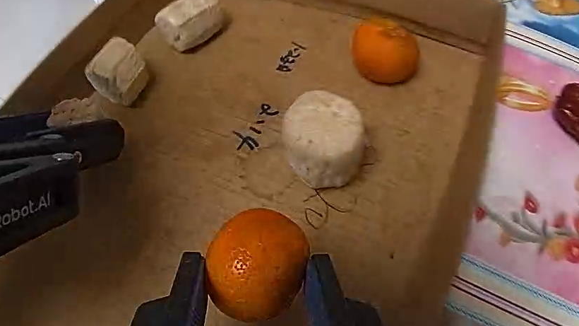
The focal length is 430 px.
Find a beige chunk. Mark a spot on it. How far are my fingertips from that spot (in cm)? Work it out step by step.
Where the fingertips would meet: pixel (254, 271), depth ≈ 12.9 cm
Beige chunk: pixel (118, 74), depth ≈ 20.7 cm
Ahead = object depth − fingertip depth = 20.7 − 12.9 = 7.8 cm
Right of the fingertips ≈ -6.7 cm
Down from the fingertips ≈ -7.5 cm
Distance = √(ahead² + right² + down²) = √(7.8² + (-6.7)² + (-7.5)²) = 12.7 cm
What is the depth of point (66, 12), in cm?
174.1
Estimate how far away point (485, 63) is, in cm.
18.9
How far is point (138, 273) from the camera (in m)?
0.169
